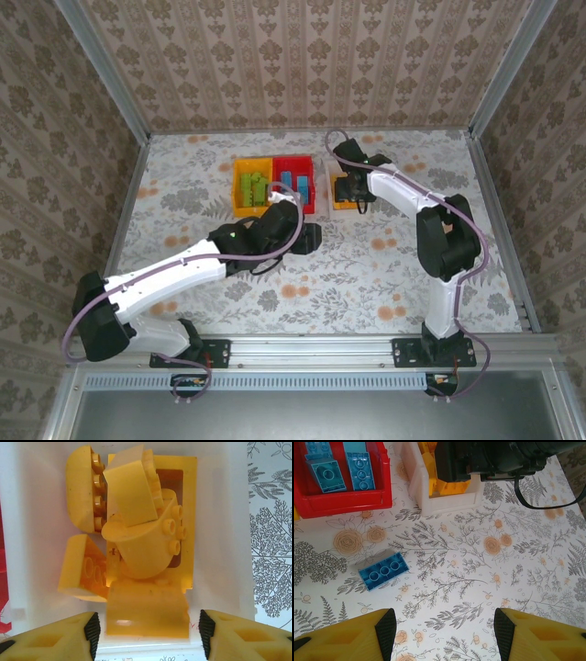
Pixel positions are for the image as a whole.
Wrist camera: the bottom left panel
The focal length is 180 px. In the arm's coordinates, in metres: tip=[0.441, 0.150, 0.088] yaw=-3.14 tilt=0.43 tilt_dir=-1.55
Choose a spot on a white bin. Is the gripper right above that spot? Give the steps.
White bin: at (27, 532)
Spot straight below the gripper: (149, 609)
Error right in the picture: about -0.060 m
Error up in the picture: about 0.046 m
Picture right, in the arm's axes = (cos(yaw), sin(yaw)) = (cos(-3.14), sin(-3.14)) = (-1.000, -0.002)
Picture up, in the arm's axes = (-sin(yaw), cos(yaw)) = (0.002, -1.000)
Move = error right * picture right + error up * picture up = -0.060 * (-1.000, -0.002) + 0.046 * (0.002, -1.000) = (0.060, -0.046) m
New position = tip + move = (0.441, 0.150) + (0.060, -0.046) = (0.501, 0.104) m
Length of the move = sqrt(0.060^2 + (-0.046)^2) = 0.076 m
Lined up (within 0.02 m)? 0.076 >= 0.02, so no
